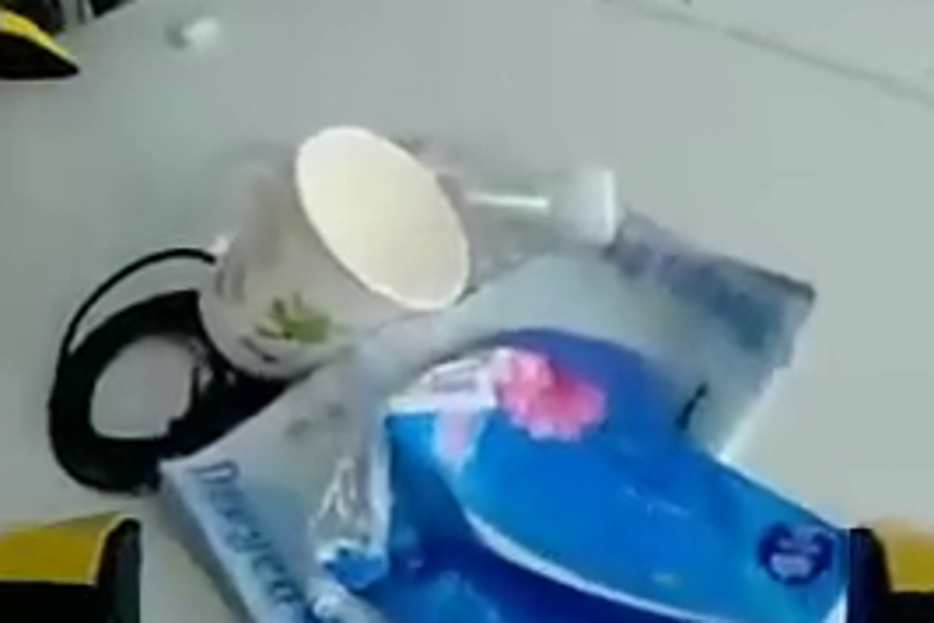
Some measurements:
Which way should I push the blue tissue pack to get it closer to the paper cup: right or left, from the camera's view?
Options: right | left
left
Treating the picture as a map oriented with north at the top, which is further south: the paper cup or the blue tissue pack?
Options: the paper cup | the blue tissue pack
the blue tissue pack
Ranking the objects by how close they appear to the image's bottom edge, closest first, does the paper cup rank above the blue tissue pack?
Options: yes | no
no
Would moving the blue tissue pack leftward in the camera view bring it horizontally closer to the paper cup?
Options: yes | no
yes
